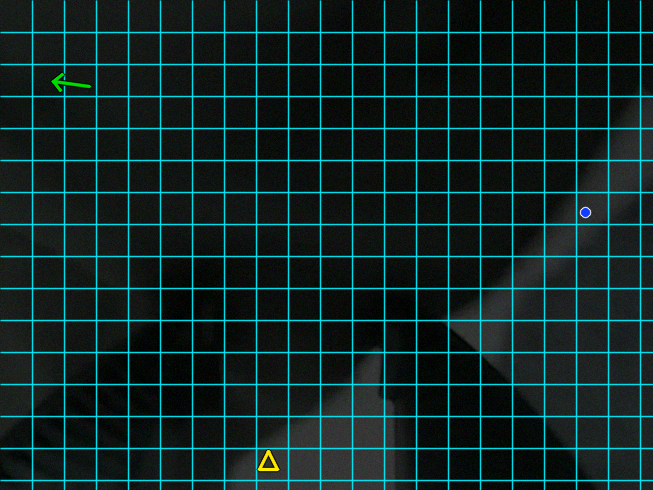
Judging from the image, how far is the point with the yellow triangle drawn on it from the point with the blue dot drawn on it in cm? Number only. 8.8
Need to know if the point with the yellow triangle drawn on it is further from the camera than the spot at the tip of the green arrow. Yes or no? Yes
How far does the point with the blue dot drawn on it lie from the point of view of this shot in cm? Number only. 15.6
